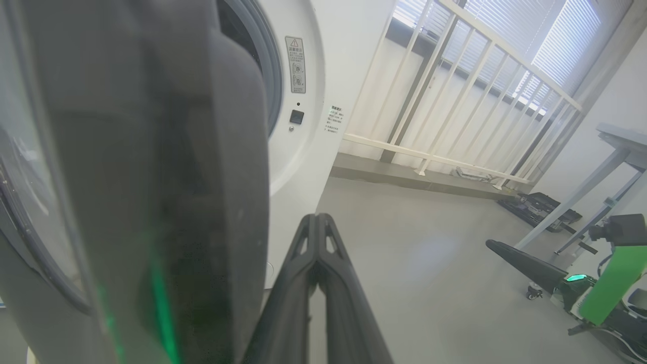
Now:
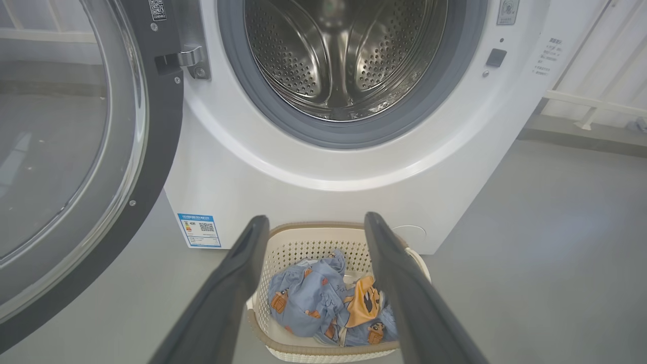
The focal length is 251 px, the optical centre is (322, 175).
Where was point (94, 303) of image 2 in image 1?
out of view
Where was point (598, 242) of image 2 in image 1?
[424, 263]
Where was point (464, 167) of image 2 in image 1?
[291, 204]
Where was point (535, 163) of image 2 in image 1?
[383, 201]
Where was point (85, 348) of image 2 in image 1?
out of view
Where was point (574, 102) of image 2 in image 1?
[411, 154]
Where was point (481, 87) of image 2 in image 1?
[291, 139]
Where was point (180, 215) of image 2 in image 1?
out of view
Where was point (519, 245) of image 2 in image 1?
[363, 272]
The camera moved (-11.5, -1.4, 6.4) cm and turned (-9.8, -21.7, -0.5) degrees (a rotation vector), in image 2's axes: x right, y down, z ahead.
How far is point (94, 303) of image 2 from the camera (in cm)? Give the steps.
Match in image 1: out of view, so can't triangulate
Depth ≈ 45.3 cm
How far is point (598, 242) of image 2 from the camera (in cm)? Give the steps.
Match in image 1: (424, 263)
Lens distortion: too large to triangulate
Depth ≈ 70.3 cm
